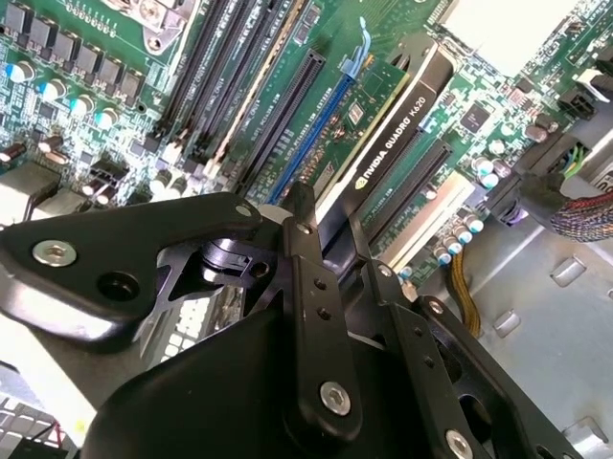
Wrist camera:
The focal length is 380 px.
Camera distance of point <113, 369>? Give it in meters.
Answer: ~0.063m
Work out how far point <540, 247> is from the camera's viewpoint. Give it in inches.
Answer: ~7.7in
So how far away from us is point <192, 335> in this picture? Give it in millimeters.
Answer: ~180mm
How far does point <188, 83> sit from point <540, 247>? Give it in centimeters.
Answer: ~19.7cm
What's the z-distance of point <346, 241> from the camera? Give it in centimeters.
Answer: ~13.5cm
